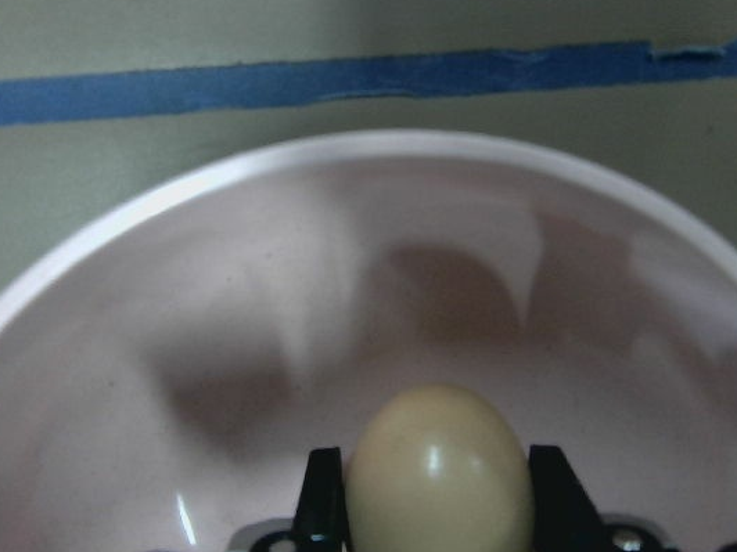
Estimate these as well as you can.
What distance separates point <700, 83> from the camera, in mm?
approximately 152 mm

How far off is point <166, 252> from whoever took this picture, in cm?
approximately 12.3 cm

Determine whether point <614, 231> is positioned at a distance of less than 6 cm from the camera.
nope

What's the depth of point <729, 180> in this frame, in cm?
approximately 15.8 cm

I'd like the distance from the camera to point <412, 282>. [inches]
approximately 6.1 in

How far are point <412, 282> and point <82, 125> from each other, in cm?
approximately 8.4 cm

